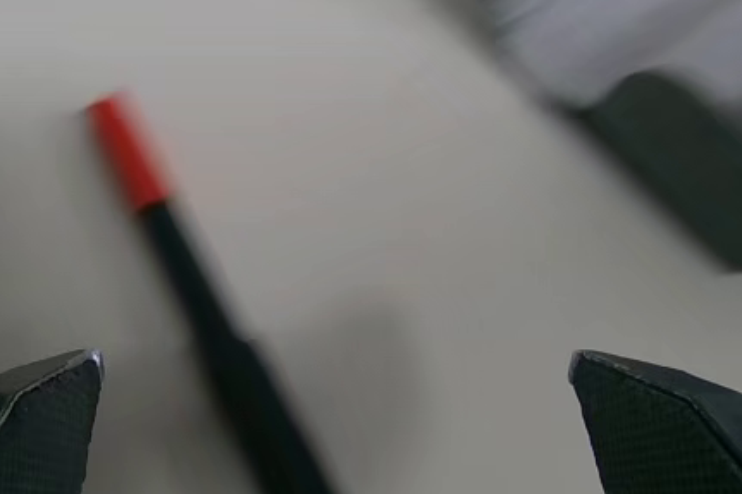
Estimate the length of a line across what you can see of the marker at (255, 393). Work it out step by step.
True size ≈ 1.2 cm
Endpoints: (222, 412), (275, 383)
Apparent size = √((275 − 222)² + (412 − 383)²) = 60 px
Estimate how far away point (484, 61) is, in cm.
18.3
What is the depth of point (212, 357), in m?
0.13
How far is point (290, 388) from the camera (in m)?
0.14
